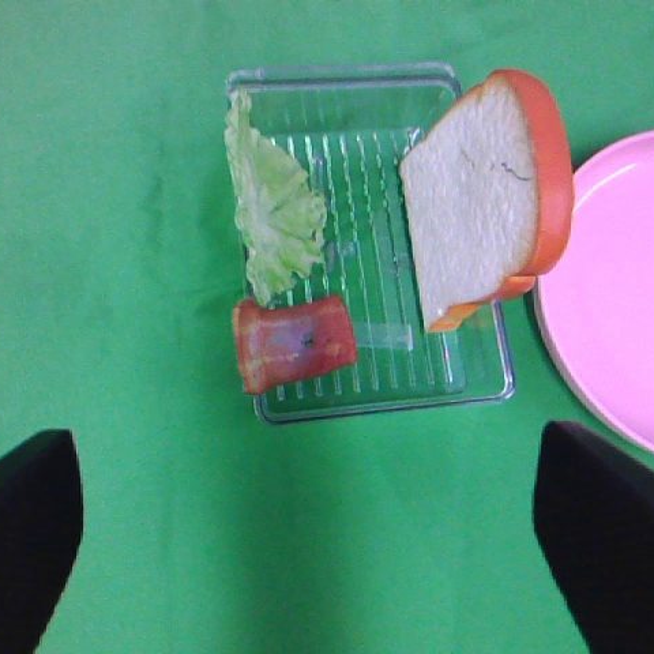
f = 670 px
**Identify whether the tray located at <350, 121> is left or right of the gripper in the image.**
Right, as far as I can tell.

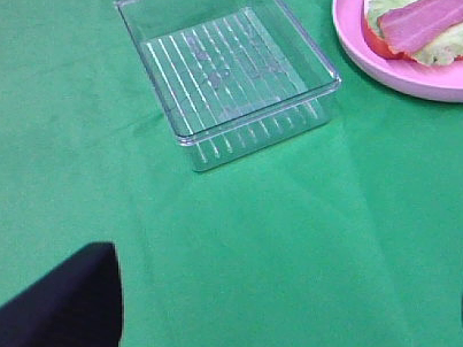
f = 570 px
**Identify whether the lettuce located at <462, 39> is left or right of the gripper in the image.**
Right, as far as I can tell.

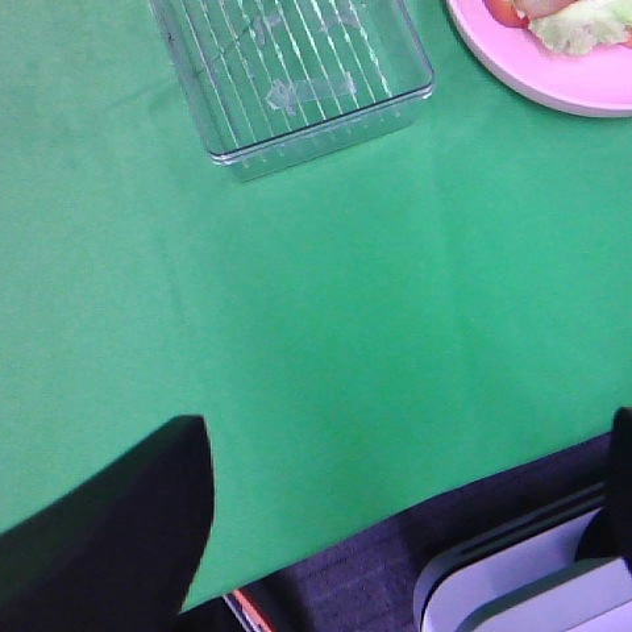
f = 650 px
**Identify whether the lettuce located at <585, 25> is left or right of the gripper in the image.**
Right, as far as I can tell.

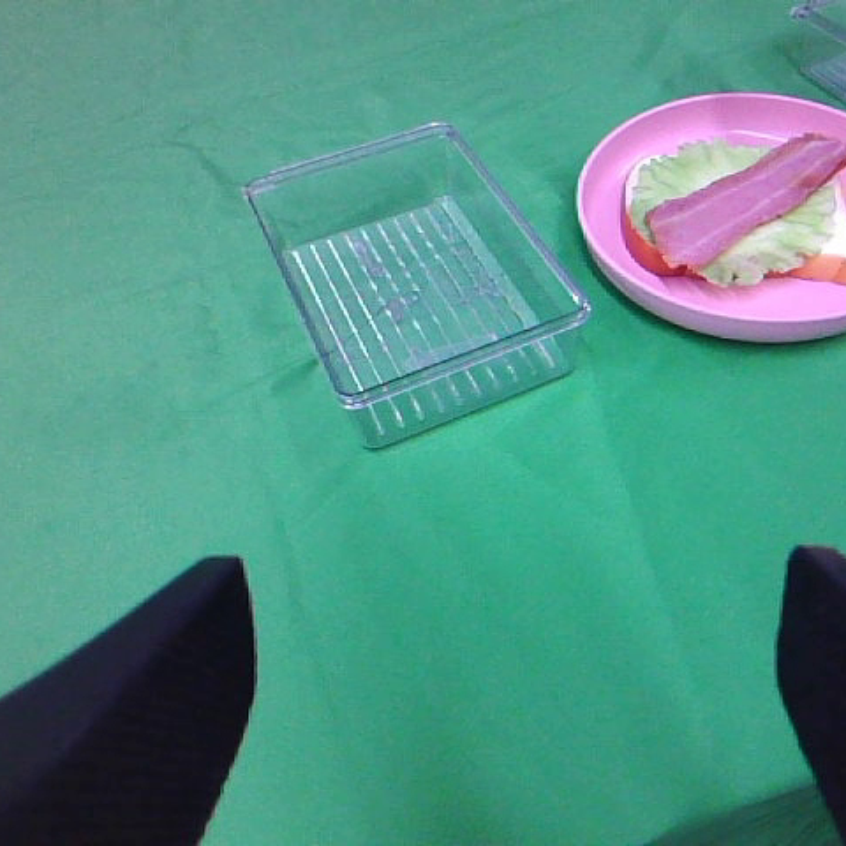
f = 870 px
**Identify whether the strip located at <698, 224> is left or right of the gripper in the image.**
Right, as far as I can tell.

